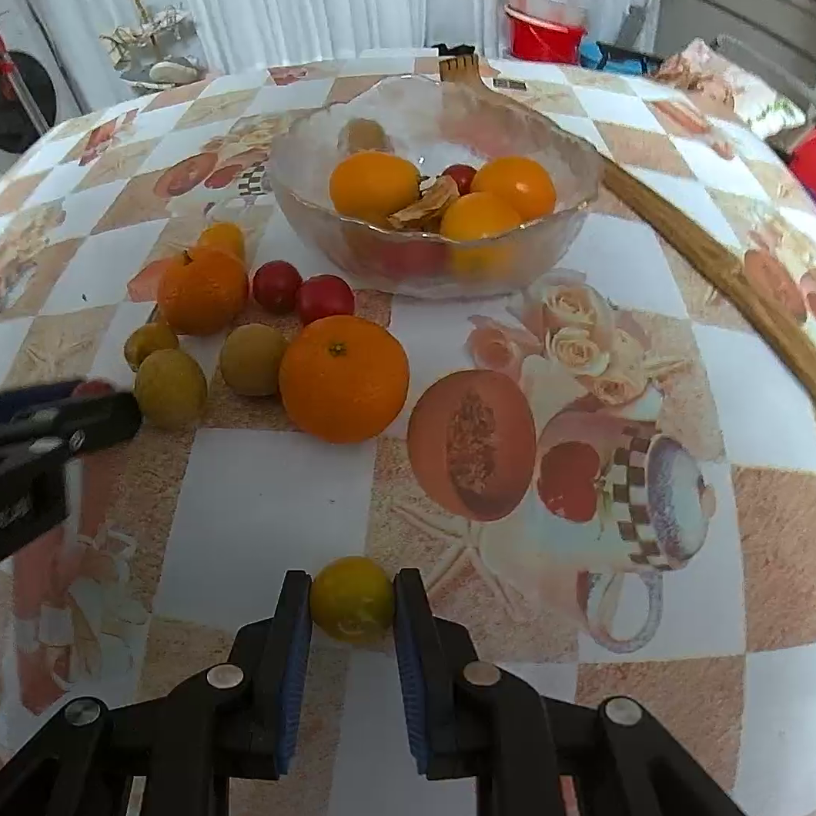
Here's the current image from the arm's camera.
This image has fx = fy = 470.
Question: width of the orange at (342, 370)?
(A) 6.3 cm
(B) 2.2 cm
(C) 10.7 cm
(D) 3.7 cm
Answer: D

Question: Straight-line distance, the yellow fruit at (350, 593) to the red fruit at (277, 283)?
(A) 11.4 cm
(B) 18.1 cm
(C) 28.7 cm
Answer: A

